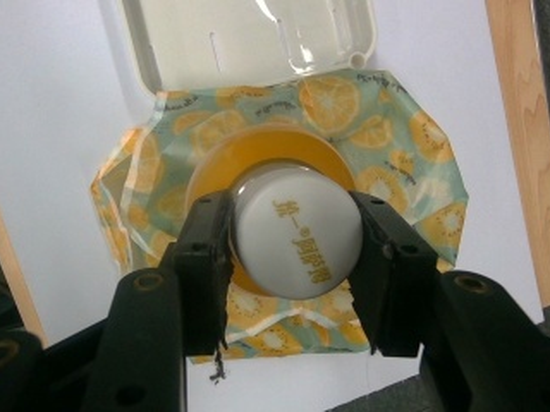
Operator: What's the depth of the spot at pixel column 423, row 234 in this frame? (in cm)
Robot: approx. 31.1 cm
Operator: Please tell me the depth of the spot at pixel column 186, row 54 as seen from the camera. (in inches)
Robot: approx. 12.8 in
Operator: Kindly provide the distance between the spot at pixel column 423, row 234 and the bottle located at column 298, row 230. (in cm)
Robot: approx. 24.9 cm
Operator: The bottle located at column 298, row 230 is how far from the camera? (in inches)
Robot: approx. 3.6 in
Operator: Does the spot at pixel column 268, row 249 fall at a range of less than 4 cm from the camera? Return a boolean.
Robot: false
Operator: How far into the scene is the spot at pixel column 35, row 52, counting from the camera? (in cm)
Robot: approx. 29.6 cm
